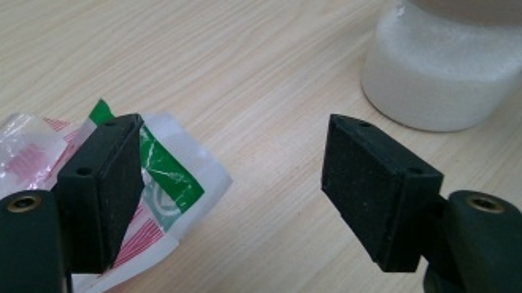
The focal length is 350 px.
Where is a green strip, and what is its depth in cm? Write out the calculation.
Position in the image: (167, 171)
Endpoints: (153, 178), (175, 160)
Span in pixels = sqrt((175 - 153)^2 + (178 - 160)^2) = 28 px
True span ≈ 1.1 cm
Distance = focal length * true span / span in pixels = 350 * 1.1 / 28 = 13.8 cm
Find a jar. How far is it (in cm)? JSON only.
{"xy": [459, 38], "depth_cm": 15.8}
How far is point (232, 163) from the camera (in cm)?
21.0
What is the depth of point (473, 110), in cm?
18.9
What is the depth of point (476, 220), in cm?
6.4
